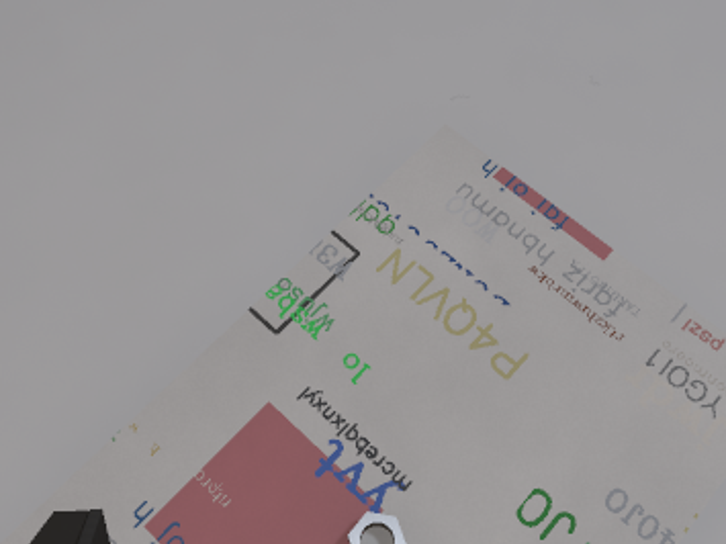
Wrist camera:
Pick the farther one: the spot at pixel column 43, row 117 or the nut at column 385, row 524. spot at pixel column 43, row 117
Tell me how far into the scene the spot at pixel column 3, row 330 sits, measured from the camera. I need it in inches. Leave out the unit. 10.2
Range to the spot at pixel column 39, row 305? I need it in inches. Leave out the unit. 10.3
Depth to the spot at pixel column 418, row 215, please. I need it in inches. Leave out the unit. 10.3
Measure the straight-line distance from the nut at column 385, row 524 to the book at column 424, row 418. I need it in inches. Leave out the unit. 1.2
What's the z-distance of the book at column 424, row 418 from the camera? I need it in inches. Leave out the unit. 9.3
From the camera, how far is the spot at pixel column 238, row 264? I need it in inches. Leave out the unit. 10.5
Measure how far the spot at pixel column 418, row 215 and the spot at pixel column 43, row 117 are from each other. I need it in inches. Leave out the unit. 5.2
